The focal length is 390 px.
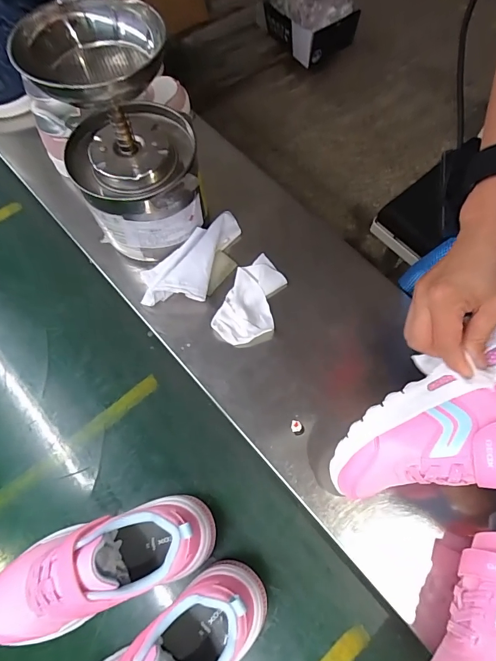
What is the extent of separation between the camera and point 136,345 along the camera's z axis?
50.1 centimetres

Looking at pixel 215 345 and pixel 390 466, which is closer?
pixel 390 466

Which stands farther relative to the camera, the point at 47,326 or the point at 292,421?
the point at 47,326

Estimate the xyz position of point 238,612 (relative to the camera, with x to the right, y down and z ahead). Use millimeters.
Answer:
(-8, 221, 283)

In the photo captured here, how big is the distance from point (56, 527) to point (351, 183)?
144.8 cm

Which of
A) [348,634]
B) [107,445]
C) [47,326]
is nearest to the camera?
[348,634]

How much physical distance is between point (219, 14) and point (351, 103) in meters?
0.579

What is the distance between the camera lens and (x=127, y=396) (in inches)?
18.59

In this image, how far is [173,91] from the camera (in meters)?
0.605

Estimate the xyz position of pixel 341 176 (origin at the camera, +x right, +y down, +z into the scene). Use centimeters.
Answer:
(35.6, -57.3, 151.5)

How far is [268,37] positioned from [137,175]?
1624 mm

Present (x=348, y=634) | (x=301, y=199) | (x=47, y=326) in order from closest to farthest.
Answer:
(x=348, y=634) → (x=47, y=326) → (x=301, y=199)

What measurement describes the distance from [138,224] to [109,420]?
228 millimetres

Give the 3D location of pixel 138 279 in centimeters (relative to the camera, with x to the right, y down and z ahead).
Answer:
(-13.8, -6.1, 51.3)

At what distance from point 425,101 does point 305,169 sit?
580mm

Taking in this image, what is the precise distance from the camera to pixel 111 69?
42.5 centimetres

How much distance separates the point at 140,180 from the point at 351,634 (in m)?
0.513

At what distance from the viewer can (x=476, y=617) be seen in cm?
28.1

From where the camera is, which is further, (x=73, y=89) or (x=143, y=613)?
(x=143, y=613)

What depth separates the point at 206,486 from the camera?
1.378 ft

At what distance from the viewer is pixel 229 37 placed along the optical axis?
1.636m

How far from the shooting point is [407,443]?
1.038 feet

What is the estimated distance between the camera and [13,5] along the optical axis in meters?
0.561
